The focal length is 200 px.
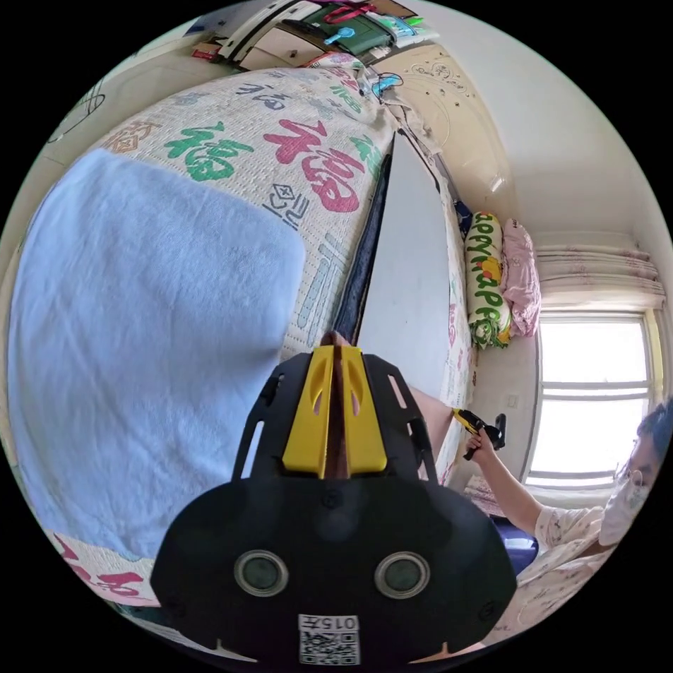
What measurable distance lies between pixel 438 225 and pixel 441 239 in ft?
0.249

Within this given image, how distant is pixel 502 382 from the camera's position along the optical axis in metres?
1.469

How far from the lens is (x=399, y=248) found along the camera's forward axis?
0.482 meters

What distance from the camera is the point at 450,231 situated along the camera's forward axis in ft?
3.521

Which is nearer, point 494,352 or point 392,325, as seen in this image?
point 392,325

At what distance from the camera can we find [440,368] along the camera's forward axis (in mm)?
704

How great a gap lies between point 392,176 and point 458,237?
4.021 ft

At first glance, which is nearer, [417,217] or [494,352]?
[417,217]

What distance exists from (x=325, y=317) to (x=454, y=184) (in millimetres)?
2219

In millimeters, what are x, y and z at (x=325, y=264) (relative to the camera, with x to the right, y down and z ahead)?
(-18, -115, 305)

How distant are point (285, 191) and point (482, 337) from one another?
1.855 meters

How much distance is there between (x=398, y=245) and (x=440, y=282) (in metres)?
0.367

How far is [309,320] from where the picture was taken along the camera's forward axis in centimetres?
28.2

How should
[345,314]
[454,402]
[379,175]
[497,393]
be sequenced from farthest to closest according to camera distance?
1. [497,393]
2. [454,402]
3. [379,175]
4. [345,314]

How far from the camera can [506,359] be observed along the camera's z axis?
1495mm

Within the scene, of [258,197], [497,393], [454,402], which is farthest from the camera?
[497,393]

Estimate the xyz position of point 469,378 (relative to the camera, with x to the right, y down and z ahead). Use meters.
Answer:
(1.124, 0.352, 1.425)

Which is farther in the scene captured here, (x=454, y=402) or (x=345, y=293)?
(x=454, y=402)

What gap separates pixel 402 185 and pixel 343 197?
1.311 ft

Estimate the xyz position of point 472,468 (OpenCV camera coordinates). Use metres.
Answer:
(1.288, 1.238, 1.338)

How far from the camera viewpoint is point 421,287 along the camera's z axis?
0.578 meters

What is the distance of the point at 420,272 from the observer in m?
0.580

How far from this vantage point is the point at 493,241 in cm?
129.9
